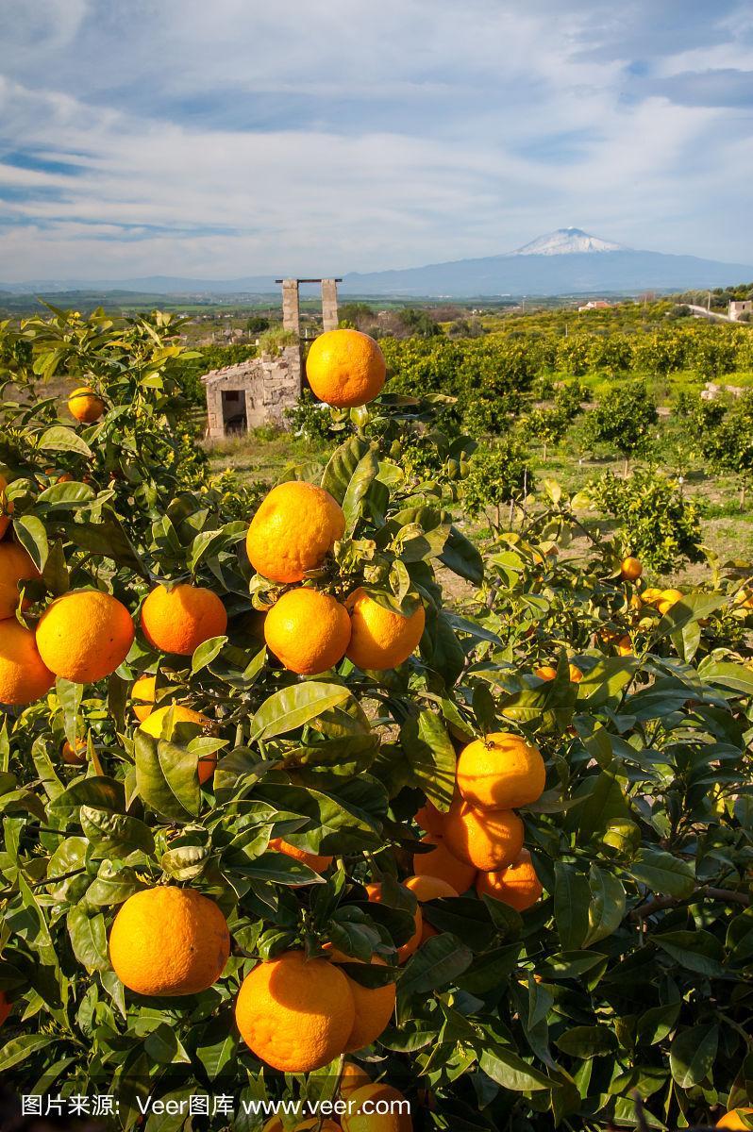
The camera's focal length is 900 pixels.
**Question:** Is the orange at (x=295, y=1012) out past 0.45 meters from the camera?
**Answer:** Yes.

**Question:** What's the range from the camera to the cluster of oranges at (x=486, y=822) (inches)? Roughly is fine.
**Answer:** Roughly 28 inches.

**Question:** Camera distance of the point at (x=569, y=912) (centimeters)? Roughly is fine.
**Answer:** Roughly 70 centimeters.

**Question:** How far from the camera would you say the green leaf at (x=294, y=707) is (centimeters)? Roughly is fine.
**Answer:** Roughly 67 centimeters.

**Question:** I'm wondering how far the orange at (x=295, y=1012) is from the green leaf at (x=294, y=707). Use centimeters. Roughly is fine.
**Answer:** Roughly 21 centimeters.

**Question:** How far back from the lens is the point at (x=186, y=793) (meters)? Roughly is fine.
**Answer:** Roughly 0.64 meters.

